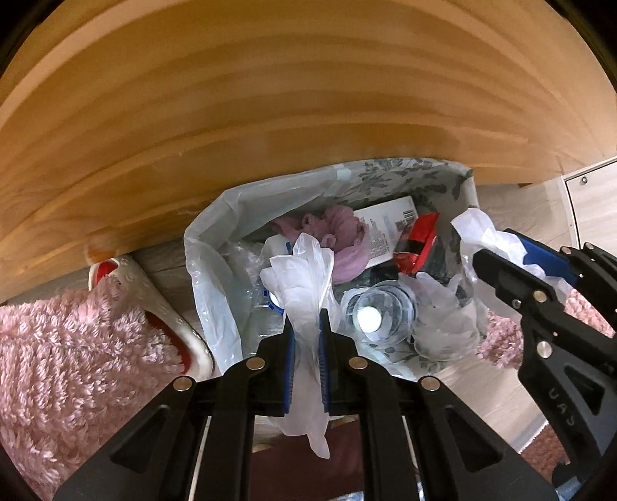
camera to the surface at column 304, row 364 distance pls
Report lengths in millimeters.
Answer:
113 mm
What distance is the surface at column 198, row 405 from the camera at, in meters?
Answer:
0.061 m
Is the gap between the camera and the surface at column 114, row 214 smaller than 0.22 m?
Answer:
yes
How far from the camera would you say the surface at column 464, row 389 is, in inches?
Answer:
15.0 in
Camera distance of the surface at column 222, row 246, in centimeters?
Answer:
21.6 cm
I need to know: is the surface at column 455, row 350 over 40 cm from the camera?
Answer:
no
